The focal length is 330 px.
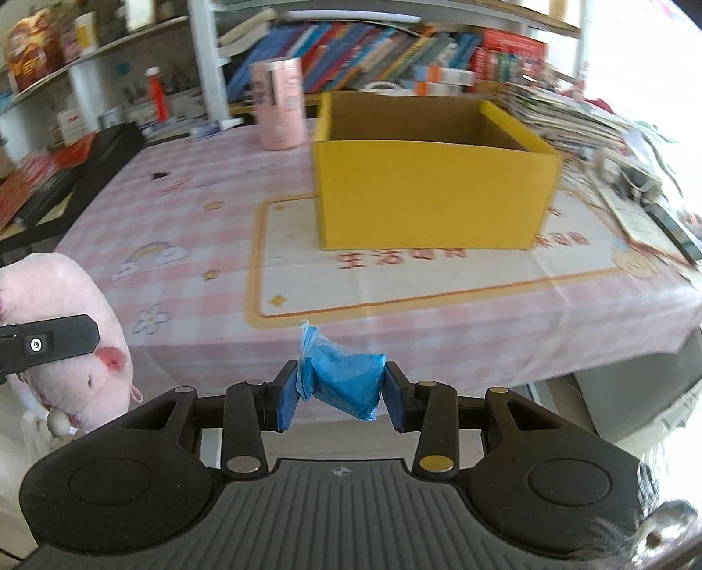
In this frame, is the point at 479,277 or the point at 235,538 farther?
the point at 479,277

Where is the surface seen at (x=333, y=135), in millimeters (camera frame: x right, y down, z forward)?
(-8, -224, 431)

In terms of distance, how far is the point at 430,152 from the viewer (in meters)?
0.246

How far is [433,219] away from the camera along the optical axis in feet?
0.975

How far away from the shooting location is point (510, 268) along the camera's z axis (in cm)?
30.3

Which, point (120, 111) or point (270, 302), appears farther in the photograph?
point (120, 111)

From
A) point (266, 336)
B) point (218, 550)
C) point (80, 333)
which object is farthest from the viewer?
point (266, 336)

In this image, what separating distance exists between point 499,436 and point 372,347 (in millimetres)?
200

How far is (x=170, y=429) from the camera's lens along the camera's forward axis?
0.212 ft

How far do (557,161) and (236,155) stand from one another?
494 millimetres

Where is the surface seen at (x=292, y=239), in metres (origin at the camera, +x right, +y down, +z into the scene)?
(-0.049, -0.056, 0.344)

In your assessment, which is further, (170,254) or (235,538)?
(170,254)

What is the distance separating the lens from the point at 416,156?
0.817 ft

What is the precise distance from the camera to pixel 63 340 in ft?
0.329

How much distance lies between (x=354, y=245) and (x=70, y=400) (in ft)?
0.901

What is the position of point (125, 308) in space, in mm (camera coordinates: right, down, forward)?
(-217, 17, 283)

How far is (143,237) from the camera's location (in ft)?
1.199

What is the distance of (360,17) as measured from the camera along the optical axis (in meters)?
0.538

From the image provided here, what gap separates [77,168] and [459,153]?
2.366 ft

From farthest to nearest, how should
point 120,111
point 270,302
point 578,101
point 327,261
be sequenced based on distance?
point 120,111 > point 578,101 > point 327,261 > point 270,302

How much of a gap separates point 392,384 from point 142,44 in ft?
3.729

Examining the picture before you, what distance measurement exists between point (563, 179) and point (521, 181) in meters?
0.311

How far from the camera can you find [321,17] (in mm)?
528
